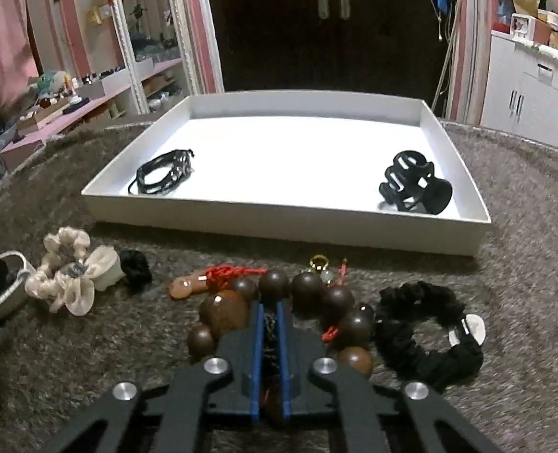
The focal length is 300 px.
Operator: Tell me the distance from the camera to the surface at 61,230. In cm, please.
Robot: 19.0
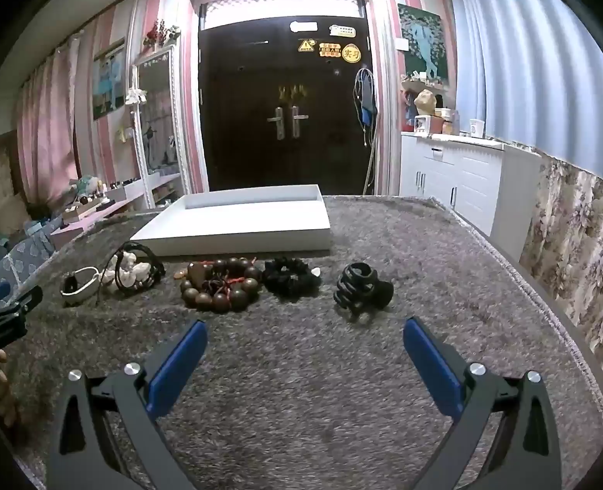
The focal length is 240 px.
Operator: Tell me the distance from the camera to the surface at 233,87. In cm, please.
Robot: 156.4
